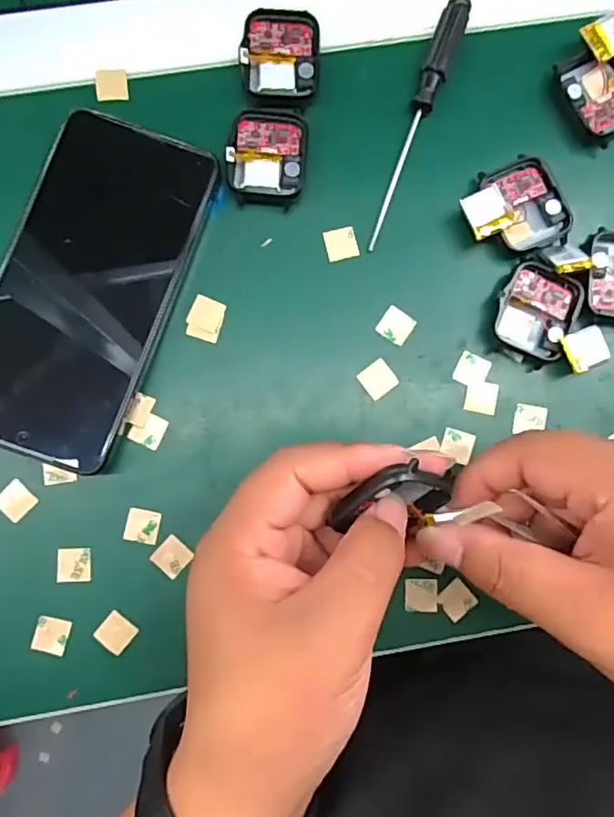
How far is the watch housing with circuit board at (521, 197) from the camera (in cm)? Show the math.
Edges: (469, 228), (559, 190)
Actual span ~ 4.7 cm
Span in the image = sqrt((559 - 469)**2 + (228 - 190)**2) = 98 px
Focal length ~ 570 px
Distance from the camera = focal length * actual span / span in the image = 570 * 4.7 / 98 = 27.3 cm
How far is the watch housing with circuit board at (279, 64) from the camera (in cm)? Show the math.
Edges: (279, 9), (279, 106)
Actual span ~ 4.7 cm
Span in the image = 106 - 9 = 97 px
Distance from the camera = focal length * actual span / span in the image = 570 * 4.7 / 97 = 27.6 cm
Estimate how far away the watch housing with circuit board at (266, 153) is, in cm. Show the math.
Edges: (266, 110), (266, 204)
Actual span ~ 4.6 cm
Span in the image = 204 - 110 = 94 px
Distance from the camera = focal length * actual span / span in the image = 570 * 4.6 / 94 = 27.9 cm
